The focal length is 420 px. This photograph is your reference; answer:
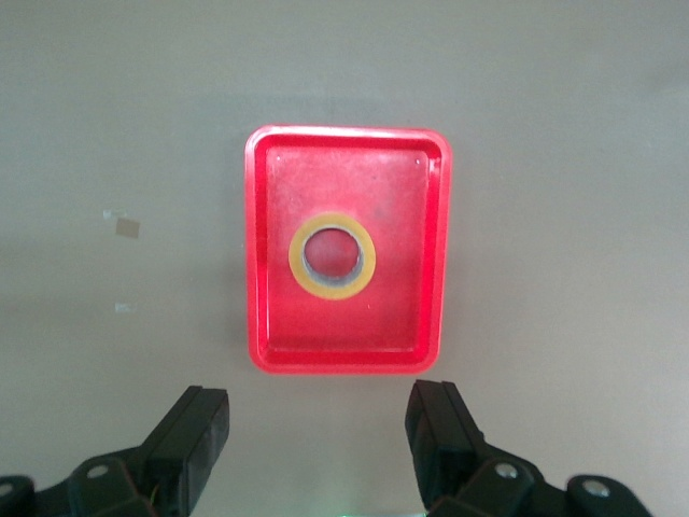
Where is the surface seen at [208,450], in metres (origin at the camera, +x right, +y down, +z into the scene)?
(-0.061, 0.084, 0.182)

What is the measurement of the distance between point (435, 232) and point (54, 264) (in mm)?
521

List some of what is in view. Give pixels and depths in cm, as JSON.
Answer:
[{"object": "red tray", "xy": [259, 248], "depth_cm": 55.6}]

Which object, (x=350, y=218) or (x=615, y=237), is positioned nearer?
(x=350, y=218)

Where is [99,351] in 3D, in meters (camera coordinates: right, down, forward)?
(-0.354, 0.131, 0.591)

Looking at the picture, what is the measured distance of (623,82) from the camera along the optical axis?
21.74 inches

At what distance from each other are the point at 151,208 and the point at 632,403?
0.771m

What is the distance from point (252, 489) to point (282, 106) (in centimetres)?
57.0

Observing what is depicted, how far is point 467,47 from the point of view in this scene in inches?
21.10

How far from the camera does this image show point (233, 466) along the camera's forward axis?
2.083 ft

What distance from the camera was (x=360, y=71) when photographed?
53.6 cm

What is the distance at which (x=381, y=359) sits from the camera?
59.5cm

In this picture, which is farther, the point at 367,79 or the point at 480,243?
the point at 480,243

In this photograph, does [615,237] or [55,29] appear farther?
[615,237]

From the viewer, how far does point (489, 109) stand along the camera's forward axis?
552 mm

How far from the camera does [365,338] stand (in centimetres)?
60.4

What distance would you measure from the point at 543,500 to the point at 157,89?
581 millimetres

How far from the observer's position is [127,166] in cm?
54.6
